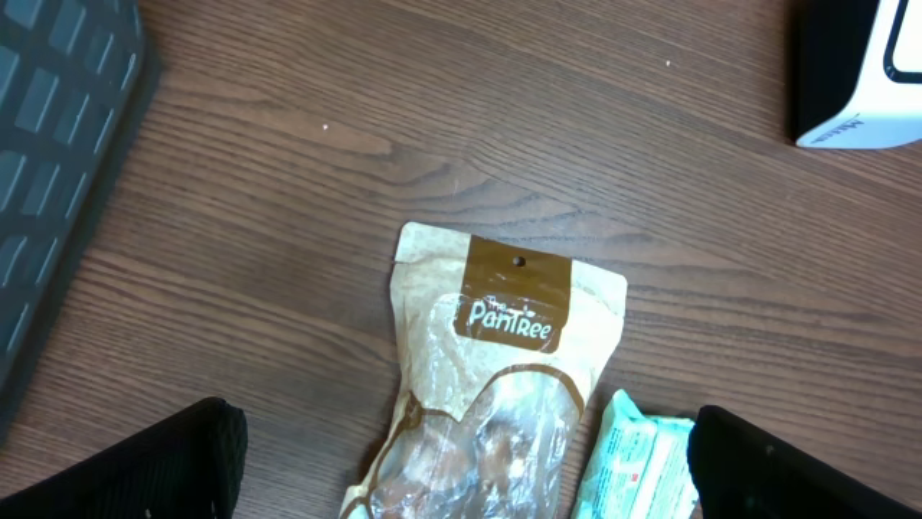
The straight-line distance between the gripper tips and the snack pouch at (496, 376) is 192 millimetres.
